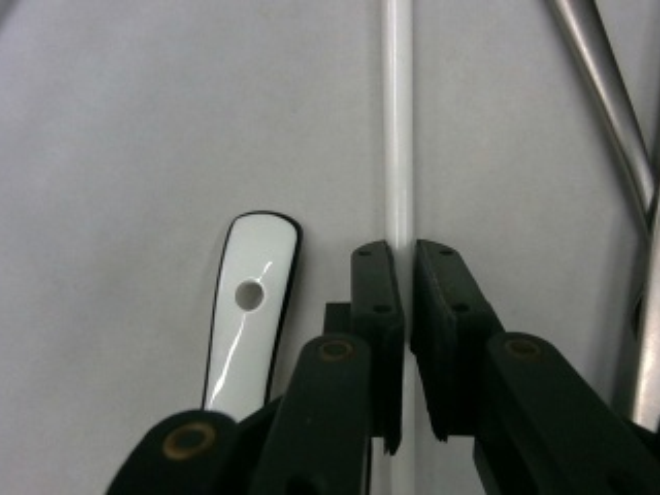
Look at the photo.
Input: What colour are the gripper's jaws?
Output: The gripper's jaws are black.
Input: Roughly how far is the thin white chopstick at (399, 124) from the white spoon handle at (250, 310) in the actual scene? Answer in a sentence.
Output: The actual distance between the thin white chopstick at (399, 124) and the white spoon handle at (250, 310) is close to 56mm.
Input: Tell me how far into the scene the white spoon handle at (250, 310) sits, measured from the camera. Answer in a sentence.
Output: Judging by eye, the white spoon handle at (250, 310) is 101mm from the camera.
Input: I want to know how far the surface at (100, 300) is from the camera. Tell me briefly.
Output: The surface at (100, 300) appears at a camera distance of 115mm.
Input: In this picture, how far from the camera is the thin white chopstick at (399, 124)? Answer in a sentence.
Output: The thin white chopstick at (399, 124) has a depth from the camera of 108mm.
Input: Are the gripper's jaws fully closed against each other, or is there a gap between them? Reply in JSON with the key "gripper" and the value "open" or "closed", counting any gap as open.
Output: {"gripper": "open"}
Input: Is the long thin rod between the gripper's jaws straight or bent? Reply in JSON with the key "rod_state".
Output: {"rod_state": "straight"}
